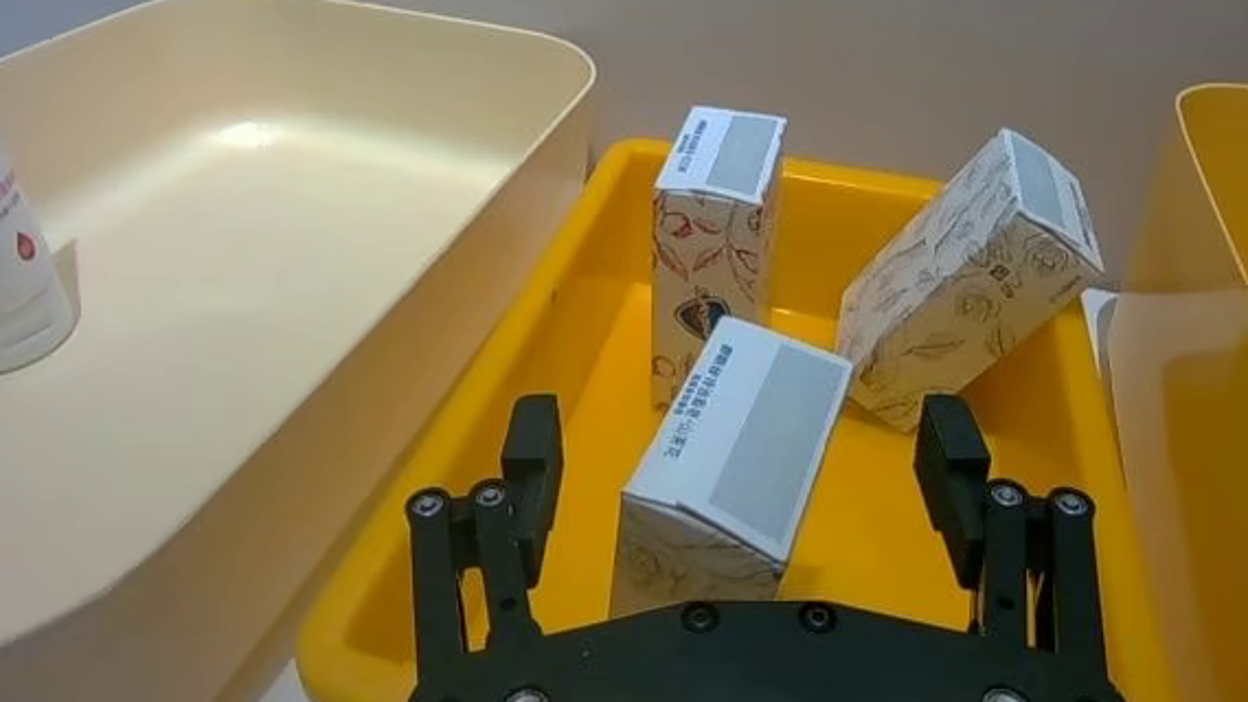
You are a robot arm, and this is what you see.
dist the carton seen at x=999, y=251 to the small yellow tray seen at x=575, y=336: 14.6 centimetres
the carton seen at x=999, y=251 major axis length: 11.0 centimetres
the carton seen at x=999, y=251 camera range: 26.9 centimetres
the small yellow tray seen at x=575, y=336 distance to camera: 31.0 centimetres
